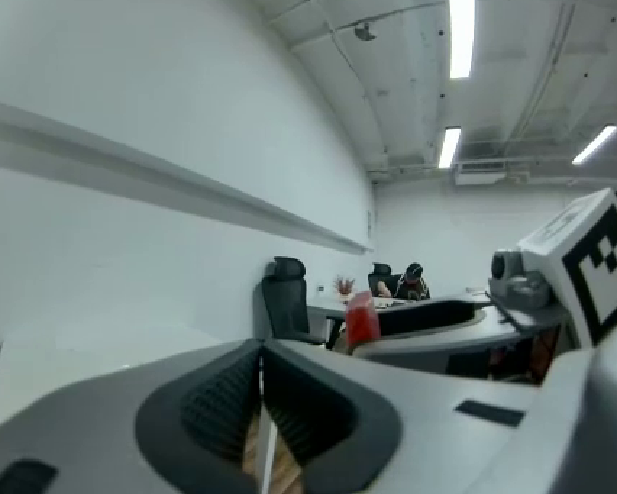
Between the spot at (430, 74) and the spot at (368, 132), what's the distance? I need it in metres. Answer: Best guess: 1.152 m.
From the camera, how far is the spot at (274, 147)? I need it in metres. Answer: Its depth is about 1.324 m.
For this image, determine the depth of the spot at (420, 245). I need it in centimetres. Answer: Close to 437.3 cm.
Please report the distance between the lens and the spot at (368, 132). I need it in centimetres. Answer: Roughly 298.6 cm.
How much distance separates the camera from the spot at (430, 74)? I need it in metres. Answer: I'd say 2.054 m.
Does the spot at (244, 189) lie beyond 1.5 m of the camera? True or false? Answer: false
